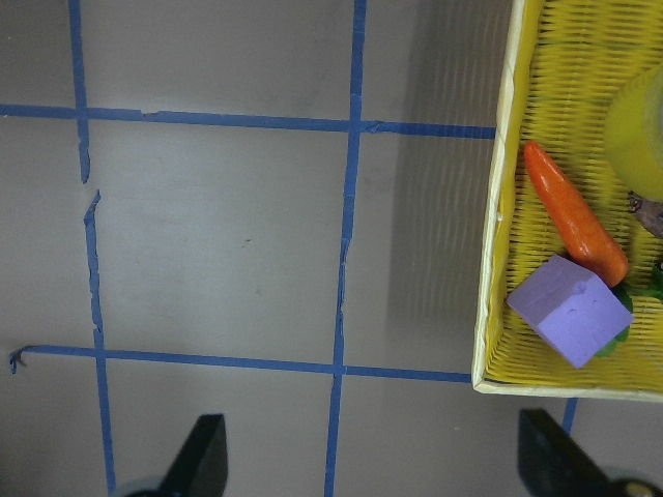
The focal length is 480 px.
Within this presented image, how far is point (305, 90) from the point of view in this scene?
1.342ft

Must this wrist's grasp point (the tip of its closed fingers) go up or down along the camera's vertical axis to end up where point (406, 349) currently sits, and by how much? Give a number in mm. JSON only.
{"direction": "down", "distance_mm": 39}

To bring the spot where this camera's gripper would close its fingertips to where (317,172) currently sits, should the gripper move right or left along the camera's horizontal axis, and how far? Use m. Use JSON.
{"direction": "left", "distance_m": 0.026}

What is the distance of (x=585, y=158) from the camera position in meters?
0.406

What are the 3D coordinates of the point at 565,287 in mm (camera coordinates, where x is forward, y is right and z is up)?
(381, 184, -29)

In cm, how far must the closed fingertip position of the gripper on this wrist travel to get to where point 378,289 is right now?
29.5

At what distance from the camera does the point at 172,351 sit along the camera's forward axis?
0.482 meters

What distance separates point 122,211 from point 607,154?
425 mm

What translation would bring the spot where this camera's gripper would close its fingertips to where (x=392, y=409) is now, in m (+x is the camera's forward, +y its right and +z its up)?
(0.325, 0.047, -0.103)

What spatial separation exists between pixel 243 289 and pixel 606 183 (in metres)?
0.337

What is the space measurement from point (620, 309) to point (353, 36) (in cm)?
30.5

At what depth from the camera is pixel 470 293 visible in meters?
0.450

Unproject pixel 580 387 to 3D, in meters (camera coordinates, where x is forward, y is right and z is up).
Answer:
(0.391, 0.202, -0.112)

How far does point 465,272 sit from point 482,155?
107mm

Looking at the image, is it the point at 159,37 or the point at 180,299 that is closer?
the point at 159,37

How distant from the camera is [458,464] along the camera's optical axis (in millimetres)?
499

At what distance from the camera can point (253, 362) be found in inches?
18.90

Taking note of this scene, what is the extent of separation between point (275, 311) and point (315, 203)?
0.113 m

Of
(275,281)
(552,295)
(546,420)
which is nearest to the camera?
(546,420)

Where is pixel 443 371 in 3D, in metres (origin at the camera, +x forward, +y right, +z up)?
(0.472, 0.109, -0.119)

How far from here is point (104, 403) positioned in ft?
1.649

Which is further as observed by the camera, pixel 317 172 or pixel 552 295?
pixel 317 172

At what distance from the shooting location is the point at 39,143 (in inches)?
17.08

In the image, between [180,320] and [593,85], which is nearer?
[593,85]

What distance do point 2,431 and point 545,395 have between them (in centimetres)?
55.3

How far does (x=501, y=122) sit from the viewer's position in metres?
0.342

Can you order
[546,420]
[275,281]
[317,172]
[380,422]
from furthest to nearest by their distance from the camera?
[380,422]
[275,281]
[317,172]
[546,420]
